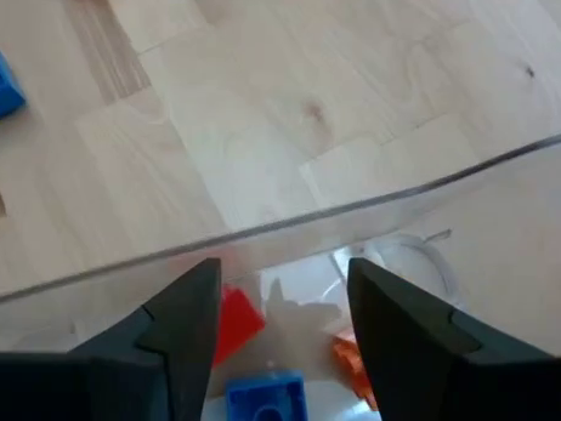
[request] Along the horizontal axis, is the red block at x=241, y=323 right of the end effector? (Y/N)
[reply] N
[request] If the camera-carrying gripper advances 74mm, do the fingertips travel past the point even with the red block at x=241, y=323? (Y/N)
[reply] Y
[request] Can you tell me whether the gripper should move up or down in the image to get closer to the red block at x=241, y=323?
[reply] down
